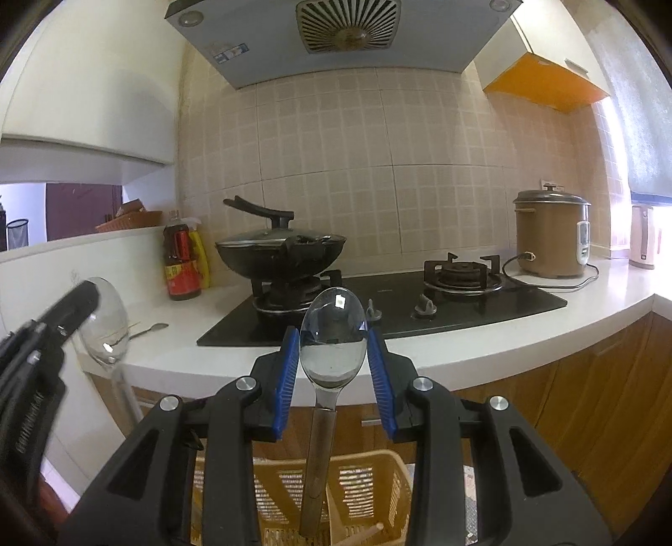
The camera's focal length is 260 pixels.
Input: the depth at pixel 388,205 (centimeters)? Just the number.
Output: 83.1
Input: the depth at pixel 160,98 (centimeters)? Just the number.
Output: 62.8
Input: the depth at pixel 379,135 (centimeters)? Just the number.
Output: 78.2
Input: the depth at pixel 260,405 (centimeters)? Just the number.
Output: 7.3
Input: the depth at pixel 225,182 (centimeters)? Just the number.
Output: 83.5
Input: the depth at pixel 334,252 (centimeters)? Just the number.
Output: 55.9
